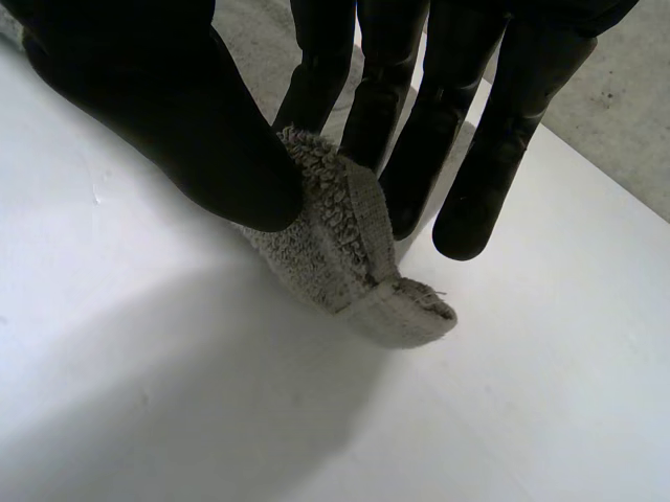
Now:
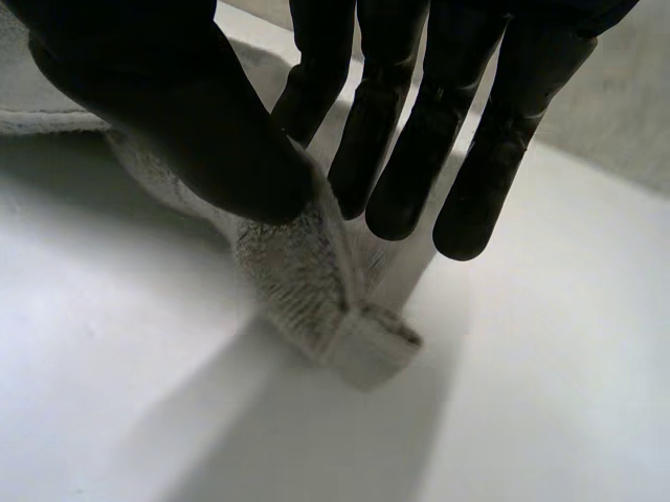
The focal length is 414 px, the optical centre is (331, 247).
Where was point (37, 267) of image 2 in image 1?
[104, 292]
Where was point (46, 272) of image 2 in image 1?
[112, 301]
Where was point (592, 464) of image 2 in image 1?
out of view
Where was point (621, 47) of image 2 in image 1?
out of view
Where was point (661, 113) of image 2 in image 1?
out of view
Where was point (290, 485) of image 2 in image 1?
out of view
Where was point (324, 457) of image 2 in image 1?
out of view
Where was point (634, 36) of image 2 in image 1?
out of view
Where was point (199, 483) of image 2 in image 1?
out of view
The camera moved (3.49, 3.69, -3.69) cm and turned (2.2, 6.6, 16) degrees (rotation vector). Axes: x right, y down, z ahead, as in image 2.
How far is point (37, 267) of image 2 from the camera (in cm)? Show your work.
Same point in image 1: (104, 292)
Lens distortion: small
Without the rotation = (104, 292) rotated by (-2.2, -6.6, -16) degrees = (62, 385)
Disparity in y = 385 - 267 = 118 px
Pixels from centre = 385 - 247 = 138 px
Depth = (focal length * move down - pixels from centre * move ahead) / disparity = (414 * 3.69 - 138 * (-3.69)) / 118 = (1527.66 - (-509.22)) / 118 = 2036.88 / 118 = 17.3 cm
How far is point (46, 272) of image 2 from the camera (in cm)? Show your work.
Same point in image 1: (112, 301)
Lens distortion: small
Without the rotation = (112, 301) rotated by (-2.2, -6.6, -16) degrees = (73, 391)
Disparity in y = 391 - 272 = 119 px
Pixels from centre = 391 - 247 = 144 px
Depth = (focal length * move down - pixels from centre * move ahead) / disparity = (414 * 3.69 - 144 * (-3.69)) / 119 = (1527.66 - (-531.36)) / 119 = 2059.02 / 119 = 17.3 cm
